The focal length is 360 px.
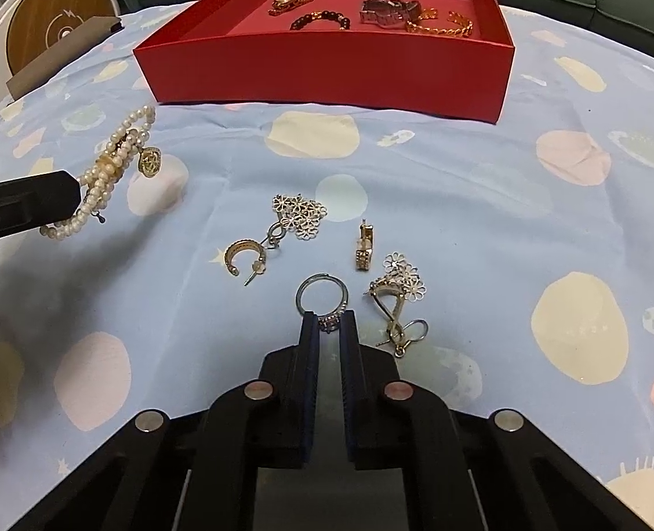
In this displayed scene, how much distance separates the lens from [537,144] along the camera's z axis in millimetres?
163

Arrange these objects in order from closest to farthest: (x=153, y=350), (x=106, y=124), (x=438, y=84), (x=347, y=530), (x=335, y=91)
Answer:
1. (x=347, y=530)
2. (x=153, y=350)
3. (x=438, y=84)
4. (x=335, y=91)
5. (x=106, y=124)

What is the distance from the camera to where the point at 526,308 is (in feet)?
0.399

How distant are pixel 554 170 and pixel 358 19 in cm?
22.3

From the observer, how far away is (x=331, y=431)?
0.365 ft

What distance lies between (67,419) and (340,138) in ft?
0.634

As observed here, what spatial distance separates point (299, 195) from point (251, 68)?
9.0 centimetres

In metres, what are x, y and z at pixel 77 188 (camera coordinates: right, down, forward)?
(-0.095, -0.027, 0.110)

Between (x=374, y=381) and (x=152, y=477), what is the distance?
58 mm

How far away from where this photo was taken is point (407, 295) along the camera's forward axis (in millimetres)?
132

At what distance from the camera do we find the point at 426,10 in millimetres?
247

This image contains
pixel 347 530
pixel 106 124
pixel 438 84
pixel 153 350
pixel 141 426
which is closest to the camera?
pixel 141 426

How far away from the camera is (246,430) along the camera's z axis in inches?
2.74

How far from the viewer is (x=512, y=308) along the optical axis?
123 mm

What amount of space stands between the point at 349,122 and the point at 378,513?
182 mm

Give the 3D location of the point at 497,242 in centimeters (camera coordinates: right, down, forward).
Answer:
(7.1, -0.8, 13.7)

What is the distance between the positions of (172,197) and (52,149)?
0.173 m

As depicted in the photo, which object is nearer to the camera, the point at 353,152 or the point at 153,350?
the point at 153,350

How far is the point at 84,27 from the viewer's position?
0.391 m

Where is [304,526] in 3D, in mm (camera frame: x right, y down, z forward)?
(-7, 86, 94)

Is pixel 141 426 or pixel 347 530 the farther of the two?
pixel 347 530

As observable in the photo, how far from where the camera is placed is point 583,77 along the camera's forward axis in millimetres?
193

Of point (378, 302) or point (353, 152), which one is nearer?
point (378, 302)
